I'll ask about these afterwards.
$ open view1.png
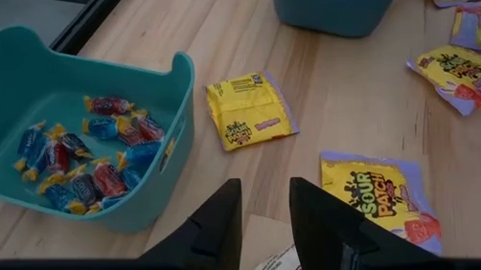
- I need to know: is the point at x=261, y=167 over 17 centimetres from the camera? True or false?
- True.
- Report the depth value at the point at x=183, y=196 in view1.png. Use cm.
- Approximately 25.9 centimetres.
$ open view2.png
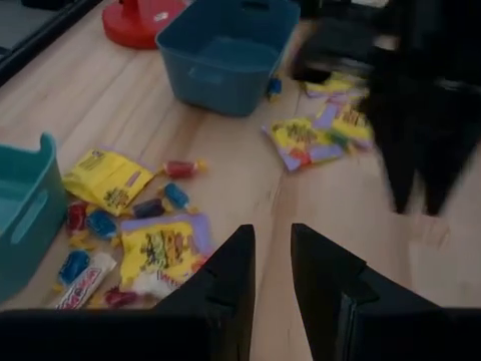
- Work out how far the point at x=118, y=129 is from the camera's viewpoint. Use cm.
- Approximately 39.4 centimetres.
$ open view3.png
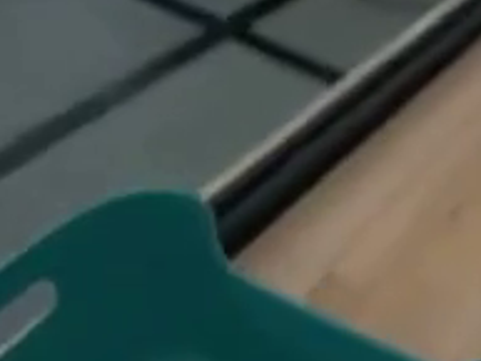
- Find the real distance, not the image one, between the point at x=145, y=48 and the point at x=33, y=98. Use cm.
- Approximately 29.0 centimetres.
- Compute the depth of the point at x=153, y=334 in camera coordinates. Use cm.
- Approximately 30.9 centimetres.
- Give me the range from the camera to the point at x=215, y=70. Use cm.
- Approximately 195.3 centimetres.
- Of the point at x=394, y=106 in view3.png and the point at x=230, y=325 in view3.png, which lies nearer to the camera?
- The point at x=230, y=325 in view3.png.
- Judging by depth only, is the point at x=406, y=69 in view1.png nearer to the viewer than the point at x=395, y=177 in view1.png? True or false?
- False.
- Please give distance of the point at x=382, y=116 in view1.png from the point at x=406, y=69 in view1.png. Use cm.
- Approximately 7.1 centimetres.
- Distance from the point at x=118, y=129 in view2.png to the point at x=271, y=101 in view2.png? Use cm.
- Approximately 20.4 centimetres.
